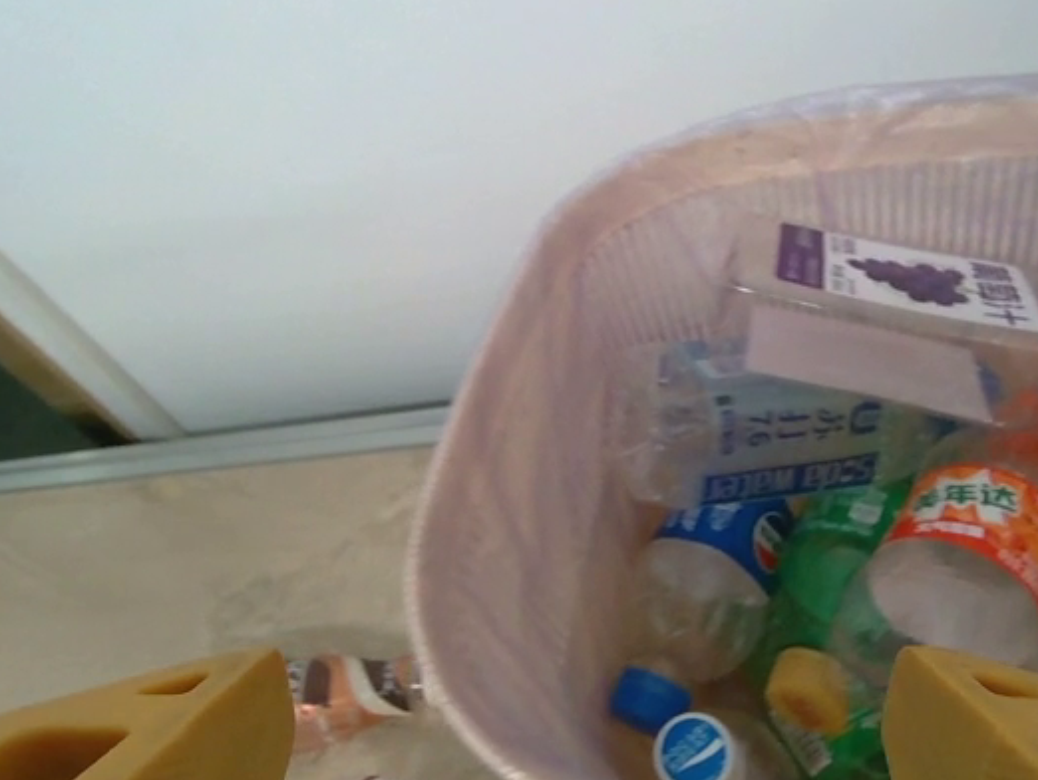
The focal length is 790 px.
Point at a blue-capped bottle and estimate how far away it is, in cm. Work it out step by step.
Location: (708, 566)
Edges: (639, 594), (759, 629)
Size in the image = sqrt((759 - 639)**2 + (629 - 594)**2) = 125 px
Physical size ~ 5.4 cm
Depth = focal length * physical size / size in the image = 790 * 5.4 / 125 = 34.1 cm
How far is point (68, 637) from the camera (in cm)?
63.2
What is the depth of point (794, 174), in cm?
30.1
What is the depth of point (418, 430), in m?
0.679
